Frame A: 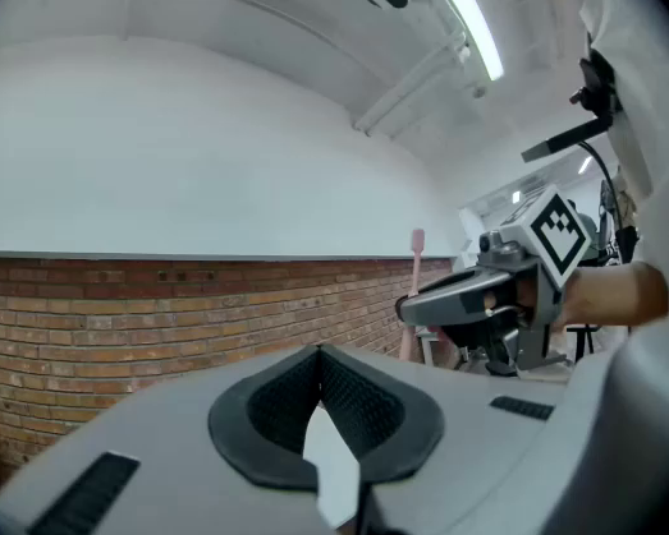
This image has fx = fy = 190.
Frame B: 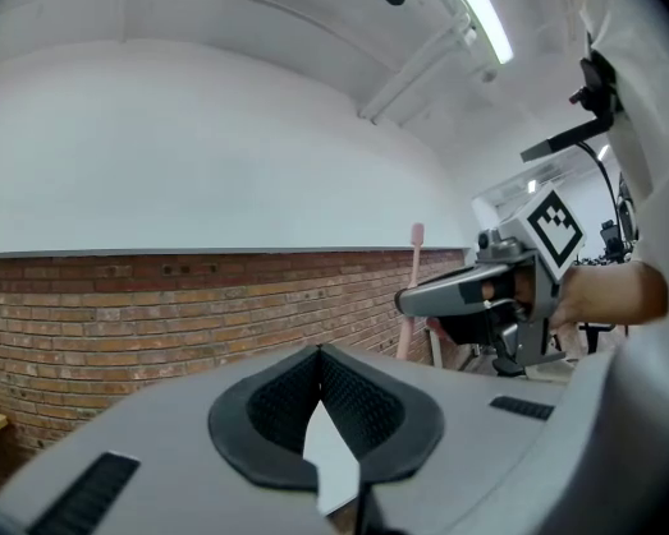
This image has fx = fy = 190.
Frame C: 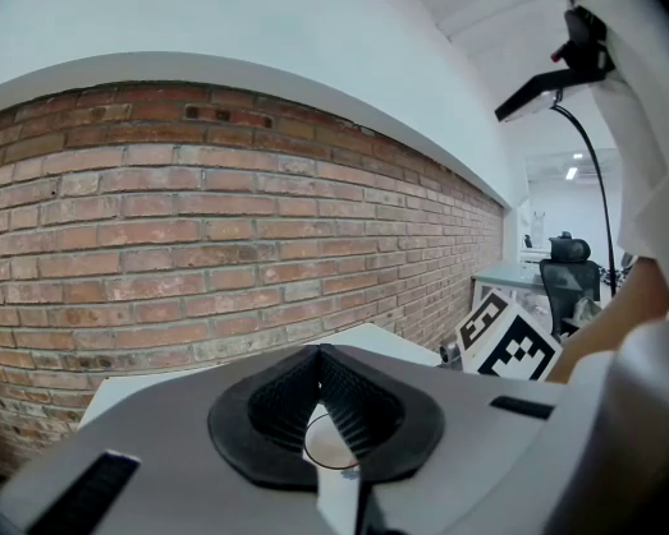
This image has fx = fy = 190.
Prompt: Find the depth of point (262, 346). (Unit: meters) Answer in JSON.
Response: {"estimate_m": 0.48}

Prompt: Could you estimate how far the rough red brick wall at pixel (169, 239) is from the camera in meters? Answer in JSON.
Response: {"estimate_m": 0.33}

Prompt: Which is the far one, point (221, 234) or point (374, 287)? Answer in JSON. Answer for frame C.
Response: {"estimate": "point (374, 287)"}

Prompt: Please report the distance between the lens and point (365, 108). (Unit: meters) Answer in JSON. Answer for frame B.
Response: {"estimate_m": 1.54}

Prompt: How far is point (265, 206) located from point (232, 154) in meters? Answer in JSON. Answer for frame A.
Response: {"estimate_m": 0.30}

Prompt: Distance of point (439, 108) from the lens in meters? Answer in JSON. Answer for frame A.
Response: {"estimate_m": 1.92}

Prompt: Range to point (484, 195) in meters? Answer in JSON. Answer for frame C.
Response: {"estimate_m": 1.48}

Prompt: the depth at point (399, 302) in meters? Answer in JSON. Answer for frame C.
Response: {"estimate_m": 0.79}

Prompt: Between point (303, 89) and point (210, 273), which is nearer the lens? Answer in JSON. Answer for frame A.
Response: {"estimate": "point (210, 273)"}

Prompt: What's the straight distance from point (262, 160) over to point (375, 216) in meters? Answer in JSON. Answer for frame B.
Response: {"estimate_m": 0.79}

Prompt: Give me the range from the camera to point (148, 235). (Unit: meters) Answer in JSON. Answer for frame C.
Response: {"estimate_m": 0.30}

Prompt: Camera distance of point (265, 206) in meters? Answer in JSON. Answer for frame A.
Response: {"estimate_m": 0.81}

